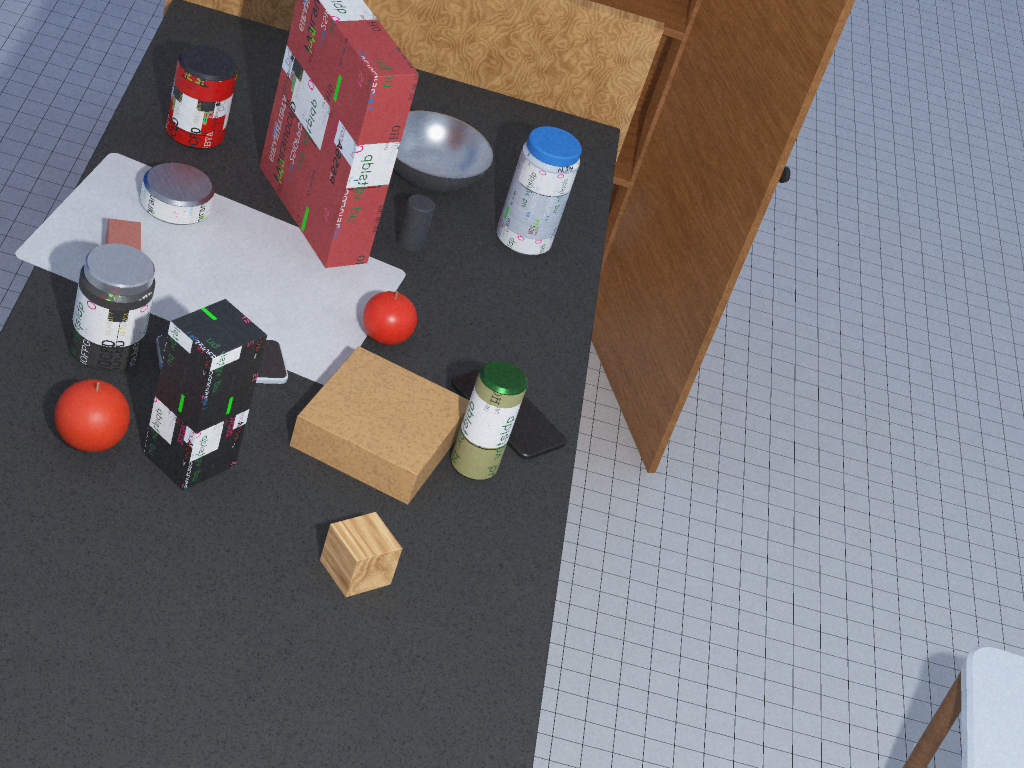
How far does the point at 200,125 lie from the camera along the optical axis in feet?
8.268

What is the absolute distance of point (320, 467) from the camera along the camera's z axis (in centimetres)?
217.0

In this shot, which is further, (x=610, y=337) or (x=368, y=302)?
(x=610, y=337)

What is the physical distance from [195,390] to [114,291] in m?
0.181

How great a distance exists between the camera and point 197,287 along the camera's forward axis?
7.685 ft

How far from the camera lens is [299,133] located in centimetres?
244.3

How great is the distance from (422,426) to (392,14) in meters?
0.807

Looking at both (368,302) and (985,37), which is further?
(985,37)

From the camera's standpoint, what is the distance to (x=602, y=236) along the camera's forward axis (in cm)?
263.8

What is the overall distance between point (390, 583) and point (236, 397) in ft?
0.800

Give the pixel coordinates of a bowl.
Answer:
(441, 152)

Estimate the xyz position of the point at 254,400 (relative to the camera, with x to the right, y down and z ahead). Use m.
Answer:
(-0.281, 0.018, 2.223)

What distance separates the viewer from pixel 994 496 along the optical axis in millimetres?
3749

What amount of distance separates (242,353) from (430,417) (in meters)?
0.274

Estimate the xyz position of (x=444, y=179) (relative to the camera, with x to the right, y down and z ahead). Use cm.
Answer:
(-8.5, -25.7, 255.8)

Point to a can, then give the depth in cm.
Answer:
[177, 193], 240.8 cm

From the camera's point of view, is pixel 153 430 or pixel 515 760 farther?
pixel 153 430

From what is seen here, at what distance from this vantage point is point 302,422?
215.7 cm

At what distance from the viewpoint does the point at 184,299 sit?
91.34 inches
